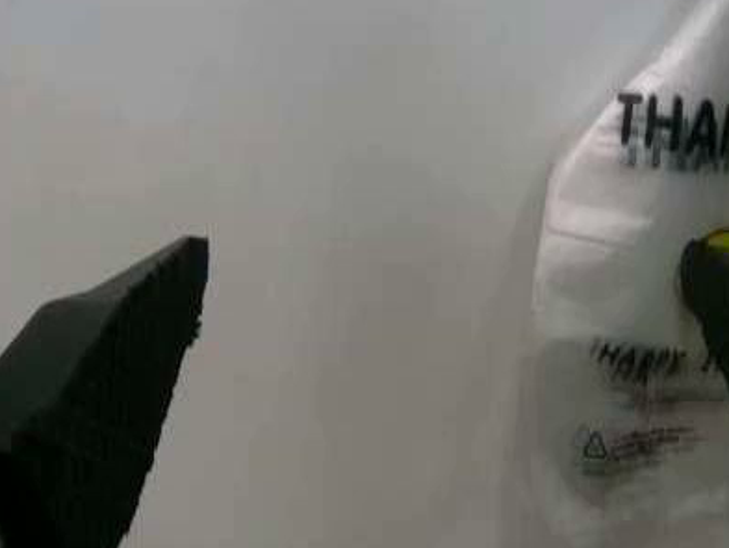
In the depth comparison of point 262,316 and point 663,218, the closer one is point 663,218.
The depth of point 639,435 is 18.7in.
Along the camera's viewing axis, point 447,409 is 20.8in out.
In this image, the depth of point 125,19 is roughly 19.8in.
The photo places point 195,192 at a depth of 20.6in.
